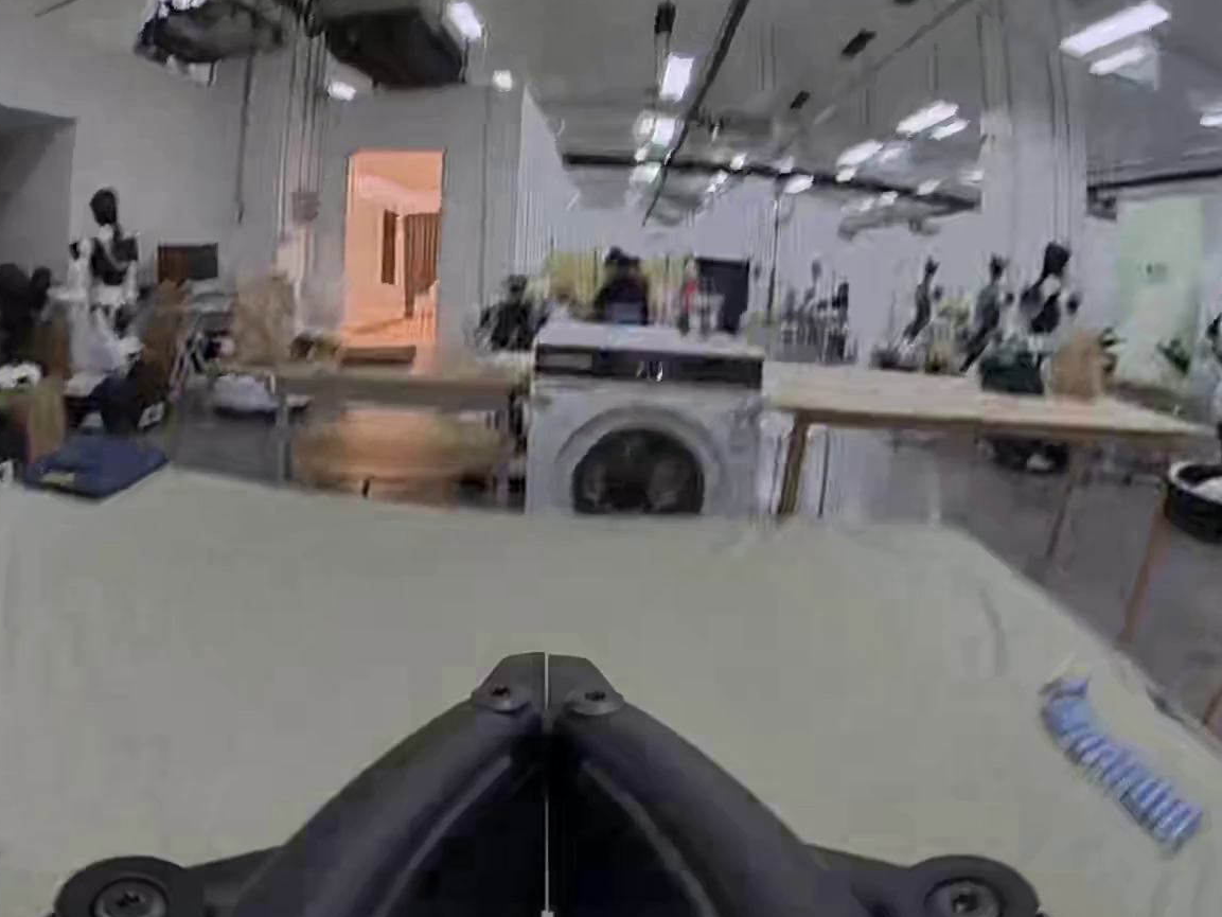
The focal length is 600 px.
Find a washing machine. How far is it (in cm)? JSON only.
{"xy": [639, 415], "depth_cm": 146.9}
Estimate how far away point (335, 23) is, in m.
4.568
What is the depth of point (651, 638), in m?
0.700
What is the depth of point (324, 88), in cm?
596.9
